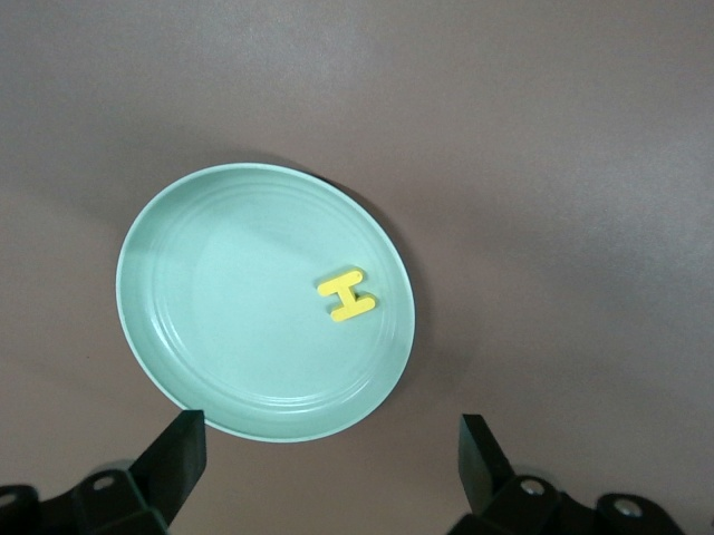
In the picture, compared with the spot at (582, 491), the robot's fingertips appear higher.
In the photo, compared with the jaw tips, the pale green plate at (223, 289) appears higher.
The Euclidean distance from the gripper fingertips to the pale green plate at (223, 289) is 17.2cm.
